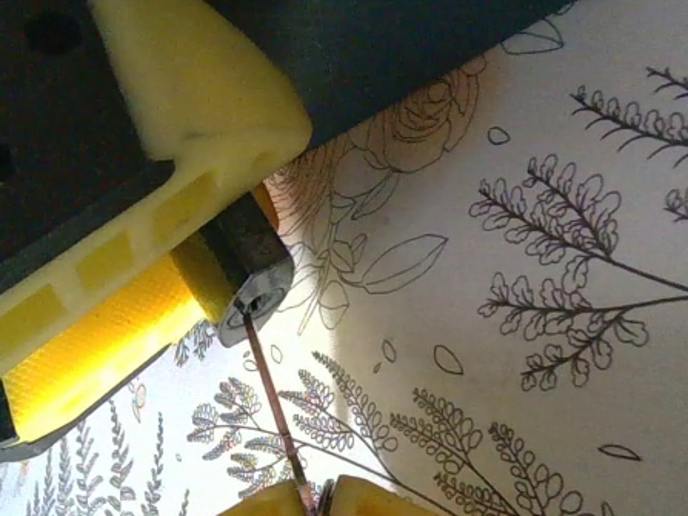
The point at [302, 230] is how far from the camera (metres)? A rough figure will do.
0.14 metres

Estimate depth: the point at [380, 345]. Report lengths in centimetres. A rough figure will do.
11 centimetres

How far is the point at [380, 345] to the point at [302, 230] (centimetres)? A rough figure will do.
4 centimetres

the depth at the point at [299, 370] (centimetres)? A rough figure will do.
13 centimetres

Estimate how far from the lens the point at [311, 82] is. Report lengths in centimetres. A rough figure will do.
11 centimetres

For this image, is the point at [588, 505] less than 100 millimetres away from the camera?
Yes

